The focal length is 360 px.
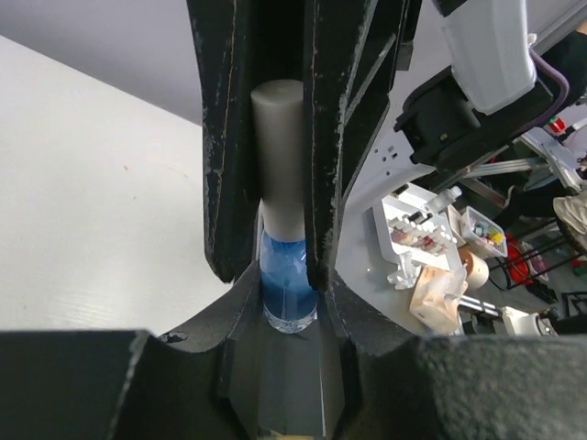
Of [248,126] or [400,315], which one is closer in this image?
[248,126]

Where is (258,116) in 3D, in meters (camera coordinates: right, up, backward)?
(-0.009, 0.026, -0.085)

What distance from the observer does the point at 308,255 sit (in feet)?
0.284

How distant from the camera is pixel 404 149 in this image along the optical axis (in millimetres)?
430

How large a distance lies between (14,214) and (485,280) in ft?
8.575

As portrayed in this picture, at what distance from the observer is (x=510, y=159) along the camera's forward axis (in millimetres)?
3018

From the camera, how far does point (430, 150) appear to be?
40.5cm

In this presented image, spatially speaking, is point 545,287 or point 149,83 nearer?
point 149,83

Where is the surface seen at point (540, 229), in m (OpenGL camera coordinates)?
(2.336, -0.040, -3.401)

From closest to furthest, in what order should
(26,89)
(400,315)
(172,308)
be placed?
(172,308)
(26,89)
(400,315)

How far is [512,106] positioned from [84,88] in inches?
25.37

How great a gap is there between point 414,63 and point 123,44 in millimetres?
546

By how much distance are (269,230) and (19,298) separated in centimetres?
44.8

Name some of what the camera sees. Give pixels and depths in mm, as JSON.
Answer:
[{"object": "blue bottle", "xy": [289, 284], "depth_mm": 117}]

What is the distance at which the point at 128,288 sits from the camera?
49.4 cm

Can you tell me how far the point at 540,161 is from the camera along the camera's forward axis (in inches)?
113.52

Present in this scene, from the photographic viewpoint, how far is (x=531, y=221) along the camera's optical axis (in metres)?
3.514

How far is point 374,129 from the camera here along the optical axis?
0.130 meters
